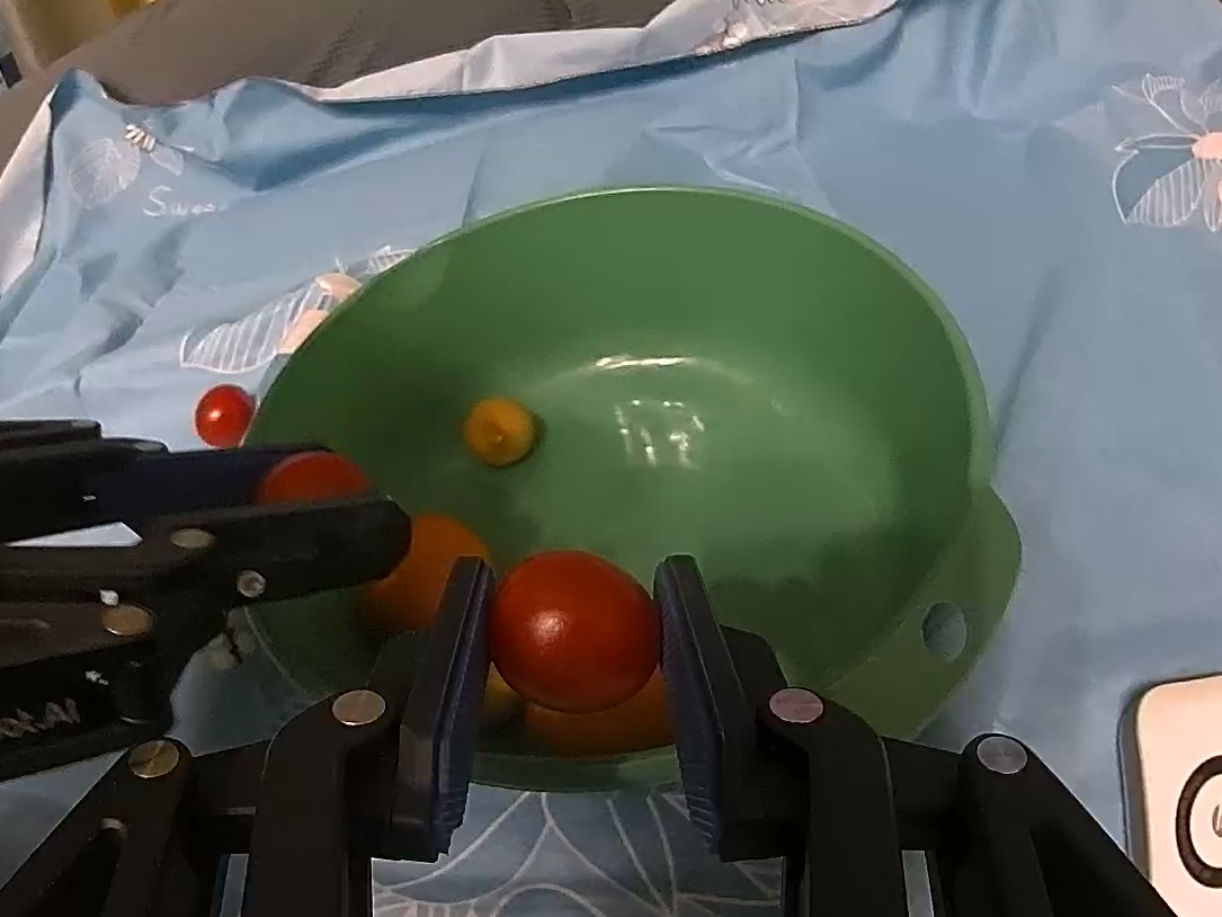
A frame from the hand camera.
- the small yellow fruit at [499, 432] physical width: 0.03 m.
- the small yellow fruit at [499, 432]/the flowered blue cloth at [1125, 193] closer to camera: The small yellow fruit.
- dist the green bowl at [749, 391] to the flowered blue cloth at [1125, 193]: 0.33 m.
